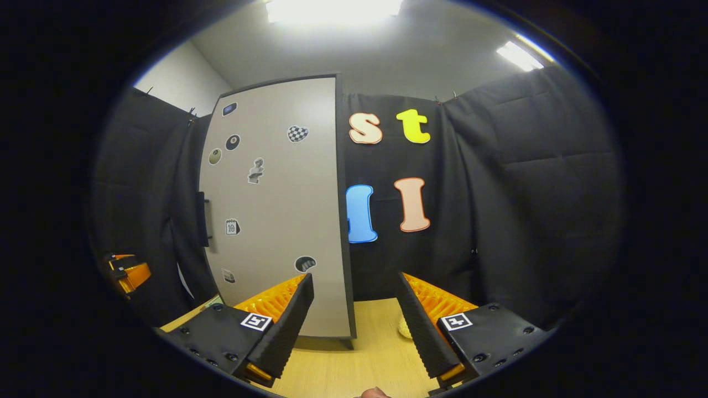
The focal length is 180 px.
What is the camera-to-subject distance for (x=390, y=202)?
0.70 metres

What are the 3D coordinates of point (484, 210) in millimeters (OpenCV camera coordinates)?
(579, 38, 631)

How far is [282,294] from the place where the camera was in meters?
0.10

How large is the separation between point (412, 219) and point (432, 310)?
0.67m

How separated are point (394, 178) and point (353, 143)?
23.6 cm

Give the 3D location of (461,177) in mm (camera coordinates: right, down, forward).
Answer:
(496, -136, 705)

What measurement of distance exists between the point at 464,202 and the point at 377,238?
450mm

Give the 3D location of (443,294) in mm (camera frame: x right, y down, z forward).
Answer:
(60, 70, 93)

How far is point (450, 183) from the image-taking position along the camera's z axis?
702 mm

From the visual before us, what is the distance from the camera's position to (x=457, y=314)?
0.06 meters

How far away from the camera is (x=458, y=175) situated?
2.309 ft

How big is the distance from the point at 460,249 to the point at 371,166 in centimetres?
61.1

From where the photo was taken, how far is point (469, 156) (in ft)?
2.25

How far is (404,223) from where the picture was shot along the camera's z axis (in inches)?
28.06

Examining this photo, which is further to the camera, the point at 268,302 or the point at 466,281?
the point at 466,281

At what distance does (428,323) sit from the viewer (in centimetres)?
6.5

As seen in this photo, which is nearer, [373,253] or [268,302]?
[268,302]

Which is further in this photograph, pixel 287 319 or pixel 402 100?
pixel 402 100

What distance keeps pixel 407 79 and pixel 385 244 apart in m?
1.02

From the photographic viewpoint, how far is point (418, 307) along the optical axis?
85 millimetres

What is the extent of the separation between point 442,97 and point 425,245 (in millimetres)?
944
